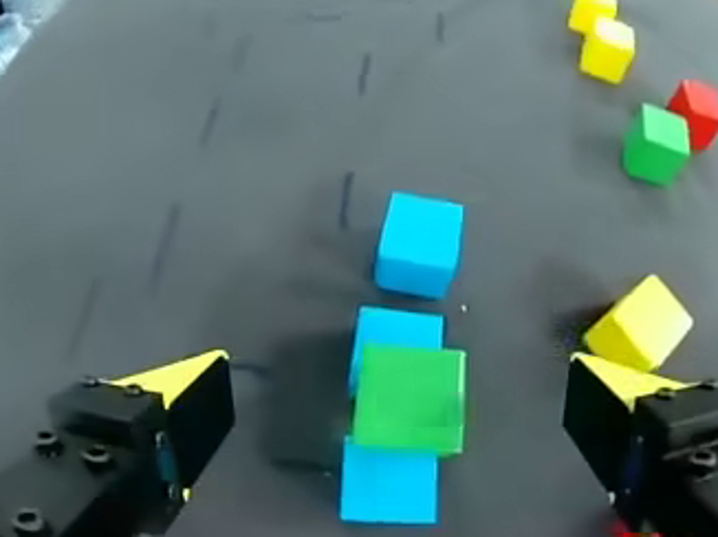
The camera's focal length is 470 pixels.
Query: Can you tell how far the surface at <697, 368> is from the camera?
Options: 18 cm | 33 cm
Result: 18 cm
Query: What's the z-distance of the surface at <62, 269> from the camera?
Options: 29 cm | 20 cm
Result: 20 cm
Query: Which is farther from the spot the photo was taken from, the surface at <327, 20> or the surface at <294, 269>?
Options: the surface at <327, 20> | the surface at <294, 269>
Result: the surface at <327, 20>
